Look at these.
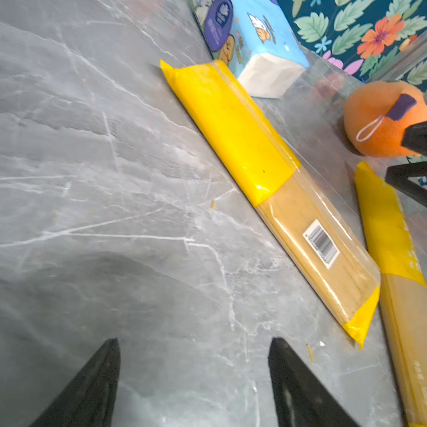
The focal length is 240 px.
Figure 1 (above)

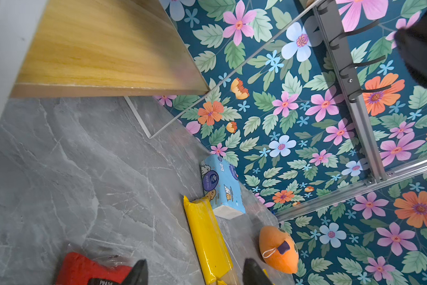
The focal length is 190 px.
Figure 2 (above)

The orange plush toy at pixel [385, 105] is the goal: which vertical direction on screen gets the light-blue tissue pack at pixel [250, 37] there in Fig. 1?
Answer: Down.
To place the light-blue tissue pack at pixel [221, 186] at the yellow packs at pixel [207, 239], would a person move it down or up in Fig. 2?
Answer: Down.
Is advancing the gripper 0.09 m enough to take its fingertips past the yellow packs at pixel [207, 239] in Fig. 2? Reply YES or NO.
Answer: NO.
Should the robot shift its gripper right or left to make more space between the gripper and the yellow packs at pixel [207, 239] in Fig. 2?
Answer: Left.
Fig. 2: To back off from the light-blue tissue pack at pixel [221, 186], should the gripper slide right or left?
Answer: Left.
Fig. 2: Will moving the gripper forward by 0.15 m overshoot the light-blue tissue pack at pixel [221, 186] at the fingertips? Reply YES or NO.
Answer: NO.
